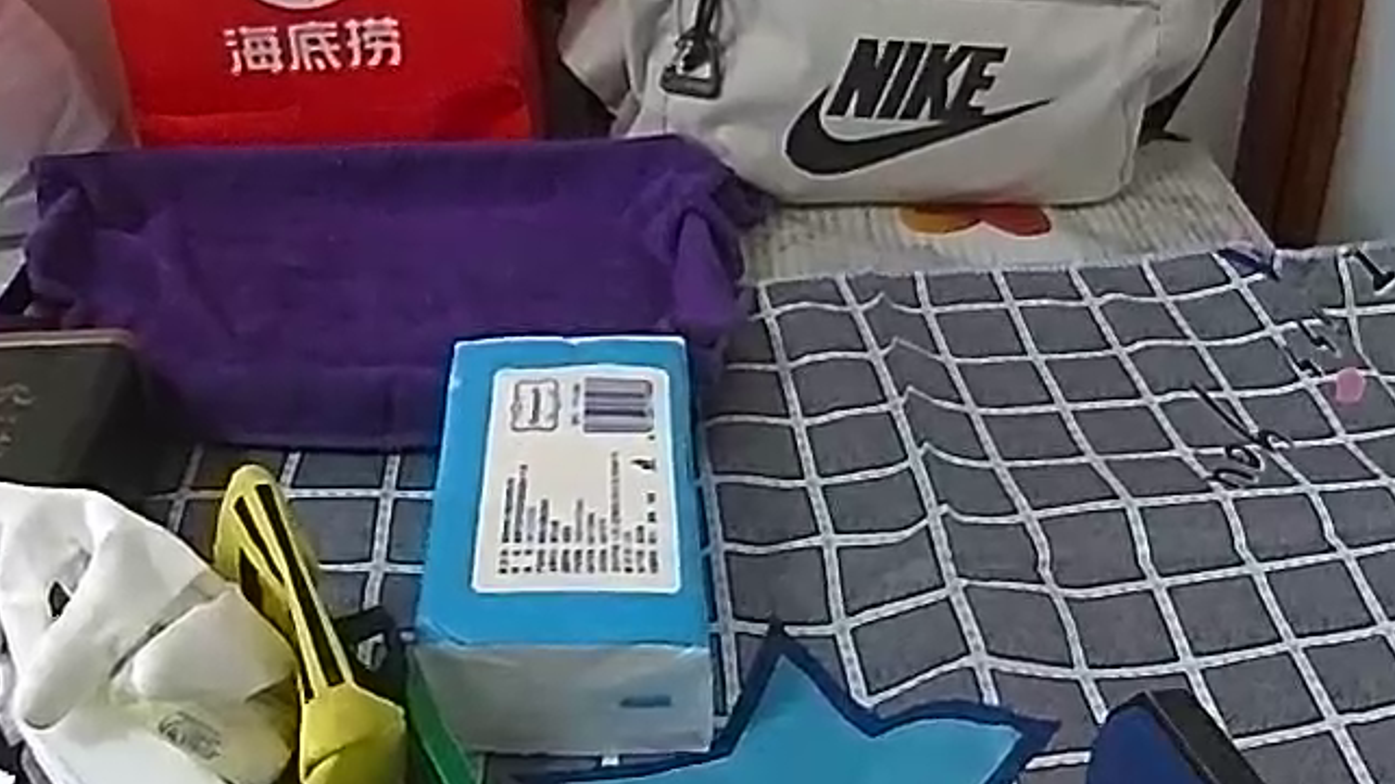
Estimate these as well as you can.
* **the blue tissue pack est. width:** 0.09 m
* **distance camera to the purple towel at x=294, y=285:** 0.66 m
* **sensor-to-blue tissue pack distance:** 0.39 m
